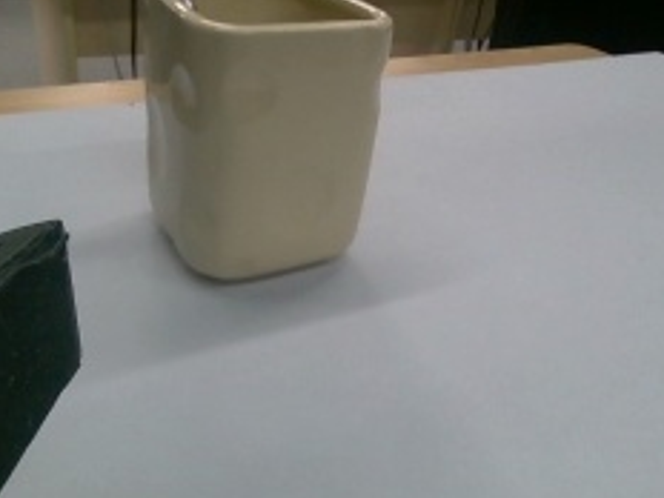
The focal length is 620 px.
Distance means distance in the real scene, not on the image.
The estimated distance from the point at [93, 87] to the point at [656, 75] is 0.53m.
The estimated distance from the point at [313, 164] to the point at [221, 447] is 0.11m.
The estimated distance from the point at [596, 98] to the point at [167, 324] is 0.45m.
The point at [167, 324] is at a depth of 0.24m.
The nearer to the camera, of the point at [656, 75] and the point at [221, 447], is the point at [221, 447].
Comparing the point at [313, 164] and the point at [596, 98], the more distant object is the point at [596, 98].
